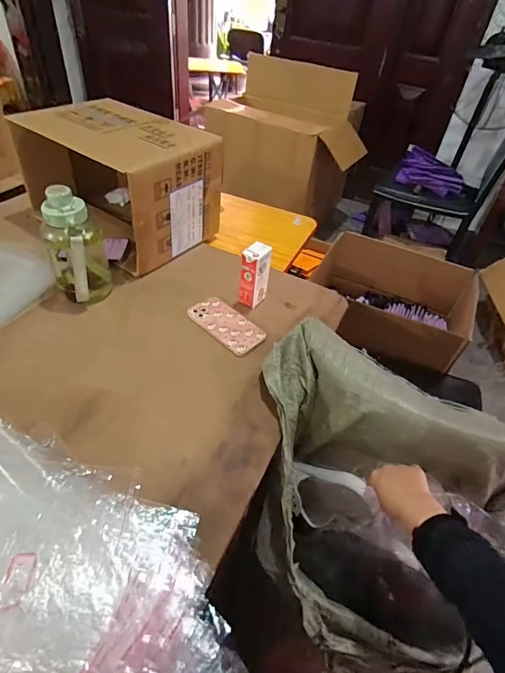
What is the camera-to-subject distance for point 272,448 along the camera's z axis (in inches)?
23.43

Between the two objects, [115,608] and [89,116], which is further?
[89,116]

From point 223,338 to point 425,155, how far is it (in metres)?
1.684

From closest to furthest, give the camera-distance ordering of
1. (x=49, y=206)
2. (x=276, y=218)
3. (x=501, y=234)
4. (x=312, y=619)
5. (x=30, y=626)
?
(x=30, y=626)
(x=312, y=619)
(x=49, y=206)
(x=276, y=218)
(x=501, y=234)

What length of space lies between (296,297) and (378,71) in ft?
6.156

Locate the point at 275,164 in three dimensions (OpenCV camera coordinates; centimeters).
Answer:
(10.4, -79.0, 173.8)

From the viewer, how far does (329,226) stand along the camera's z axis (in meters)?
2.177

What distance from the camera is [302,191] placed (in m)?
1.783

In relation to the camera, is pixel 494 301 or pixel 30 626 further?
pixel 494 301

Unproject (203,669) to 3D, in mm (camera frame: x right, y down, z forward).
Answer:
(-53, 359, 408)

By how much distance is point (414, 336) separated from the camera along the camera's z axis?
103.5cm

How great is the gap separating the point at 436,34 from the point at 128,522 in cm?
237.7

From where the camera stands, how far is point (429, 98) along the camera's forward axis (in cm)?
196.4

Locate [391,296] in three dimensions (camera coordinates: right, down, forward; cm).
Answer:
(48.5, -13.9, 132.3)

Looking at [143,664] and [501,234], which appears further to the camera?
[501,234]

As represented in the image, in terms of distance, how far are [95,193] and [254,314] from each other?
0.588 m

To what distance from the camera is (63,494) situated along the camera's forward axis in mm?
460

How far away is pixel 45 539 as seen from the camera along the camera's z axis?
414 millimetres

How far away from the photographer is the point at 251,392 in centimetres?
66.0

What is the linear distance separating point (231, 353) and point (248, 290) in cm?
14.4

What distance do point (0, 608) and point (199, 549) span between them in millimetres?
211

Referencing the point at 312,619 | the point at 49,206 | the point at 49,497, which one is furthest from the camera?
the point at 49,206

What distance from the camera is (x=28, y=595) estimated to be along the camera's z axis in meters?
0.381
